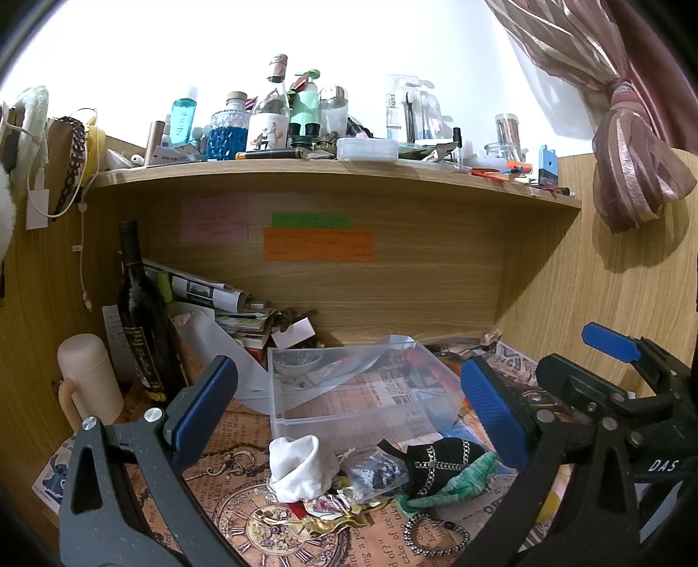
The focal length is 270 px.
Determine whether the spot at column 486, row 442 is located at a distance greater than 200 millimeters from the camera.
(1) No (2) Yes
2
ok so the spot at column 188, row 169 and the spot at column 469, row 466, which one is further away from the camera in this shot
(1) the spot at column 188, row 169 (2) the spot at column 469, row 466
1
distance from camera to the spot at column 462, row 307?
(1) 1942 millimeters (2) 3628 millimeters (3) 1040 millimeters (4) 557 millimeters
4
